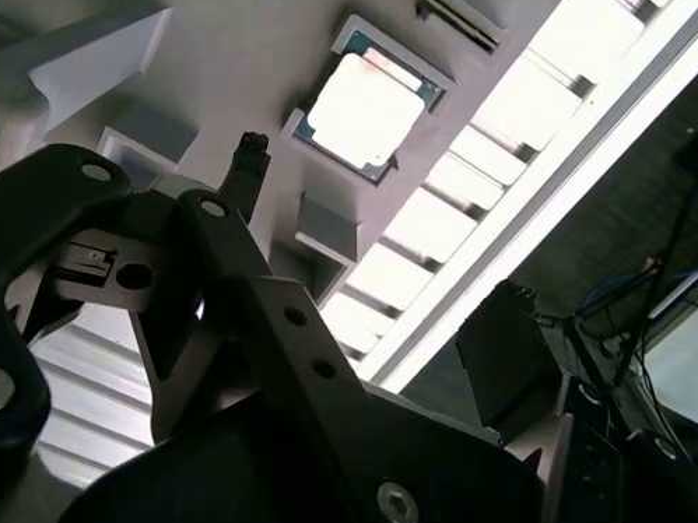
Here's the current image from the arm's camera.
Operator: Is the camera more than 14 cm away from the surface at (537, 483)?
A: Yes
B: No
Robot: B
Operator: Is the camera more than 10 cm away from the surface at (481, 211)?
A: Yes
B: No
Robot: A
Operator: Is the camera more than 51 cm away from the surface at (21, 28)?
A: No
B: Yes
Robot: A
Operator: Is the camera more than 10 cm away from the surface at (34, 376)?
A: Yes
B: No
Robot: B
Operator: Is the camera more than 91 cm away from the surface at (602, 246)?
A: No
B: Yes
Robot: B
